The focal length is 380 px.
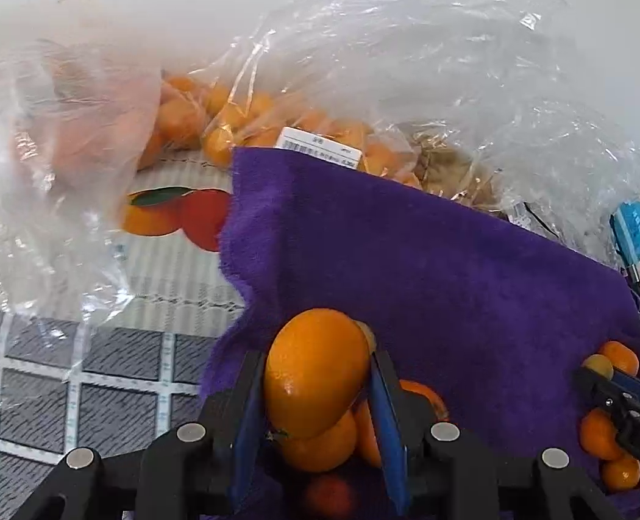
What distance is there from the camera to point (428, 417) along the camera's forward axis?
0.08 metres

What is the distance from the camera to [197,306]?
0.610 feet

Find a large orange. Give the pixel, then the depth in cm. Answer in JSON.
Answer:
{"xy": [316, 373], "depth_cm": 9.9}

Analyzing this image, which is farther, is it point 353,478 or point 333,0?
point 333,0

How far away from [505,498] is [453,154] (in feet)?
0.90

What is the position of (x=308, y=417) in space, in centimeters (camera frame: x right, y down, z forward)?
(-0.3, 4.4, 9.9)

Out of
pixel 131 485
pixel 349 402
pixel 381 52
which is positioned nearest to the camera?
pixel 131 485

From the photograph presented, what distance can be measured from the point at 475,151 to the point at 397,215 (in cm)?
11.2

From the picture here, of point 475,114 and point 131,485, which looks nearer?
point 131,485

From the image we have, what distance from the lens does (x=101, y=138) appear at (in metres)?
0.17

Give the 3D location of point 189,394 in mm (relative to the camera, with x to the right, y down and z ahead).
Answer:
(-57, 59, 150)

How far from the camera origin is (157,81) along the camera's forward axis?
8.31 inches

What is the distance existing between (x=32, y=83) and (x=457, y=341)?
0.29m

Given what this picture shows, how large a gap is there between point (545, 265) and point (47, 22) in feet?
1.57

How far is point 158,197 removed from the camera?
8.83 inches

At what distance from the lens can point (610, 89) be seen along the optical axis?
31.0 cm

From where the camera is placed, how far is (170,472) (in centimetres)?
6.1

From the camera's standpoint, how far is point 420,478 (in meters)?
0.07
